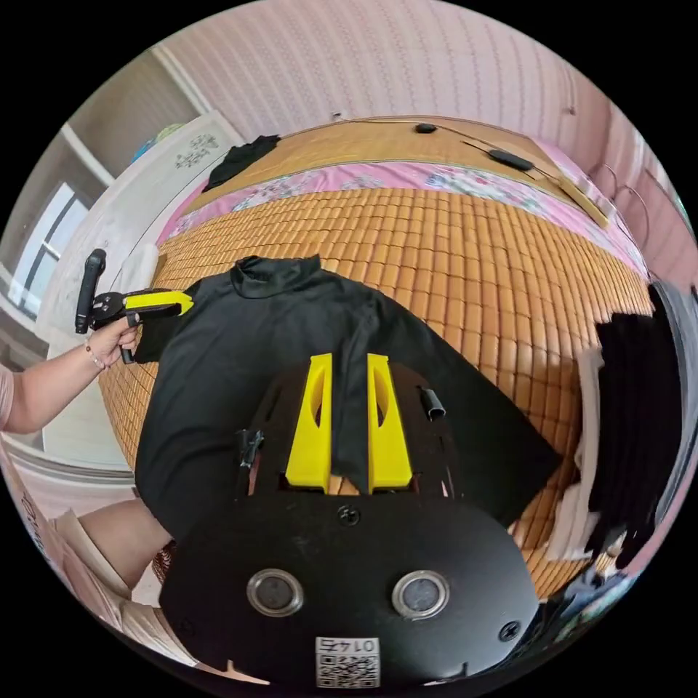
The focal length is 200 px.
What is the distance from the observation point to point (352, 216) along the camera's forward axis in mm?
308

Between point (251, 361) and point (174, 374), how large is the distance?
189 mm

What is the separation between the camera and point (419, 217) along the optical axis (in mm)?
274

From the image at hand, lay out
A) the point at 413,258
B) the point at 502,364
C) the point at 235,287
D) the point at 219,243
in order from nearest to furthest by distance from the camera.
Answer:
the point at 502,364
the point at 413,258
the point at 235,287
the point at 219,243

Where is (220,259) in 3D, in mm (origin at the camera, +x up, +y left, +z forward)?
(218, 293, 374)

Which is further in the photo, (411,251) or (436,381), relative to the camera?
(411,251)

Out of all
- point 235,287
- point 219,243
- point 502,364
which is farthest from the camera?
point 219,243

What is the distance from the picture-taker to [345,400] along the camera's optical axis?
209 mm

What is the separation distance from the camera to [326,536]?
1.51 inches

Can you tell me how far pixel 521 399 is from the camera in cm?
16.5

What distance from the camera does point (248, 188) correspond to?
510 millimetres

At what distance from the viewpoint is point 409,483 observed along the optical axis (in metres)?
0.057

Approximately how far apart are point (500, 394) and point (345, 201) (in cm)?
41.1

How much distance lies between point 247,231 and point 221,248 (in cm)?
8.0

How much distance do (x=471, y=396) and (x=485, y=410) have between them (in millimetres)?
20

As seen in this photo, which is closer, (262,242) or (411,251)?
(411,251)

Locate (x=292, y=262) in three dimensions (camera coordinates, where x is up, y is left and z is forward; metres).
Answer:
(0.146, 0.091, 0.292)

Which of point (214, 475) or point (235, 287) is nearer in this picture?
point (214, 475)

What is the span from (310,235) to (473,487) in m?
0.416

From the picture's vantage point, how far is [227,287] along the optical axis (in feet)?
1.050

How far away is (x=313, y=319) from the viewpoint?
0.820 feet

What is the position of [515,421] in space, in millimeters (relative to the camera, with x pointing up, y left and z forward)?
(-66, -167, 159)

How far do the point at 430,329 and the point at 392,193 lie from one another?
11.77 inches
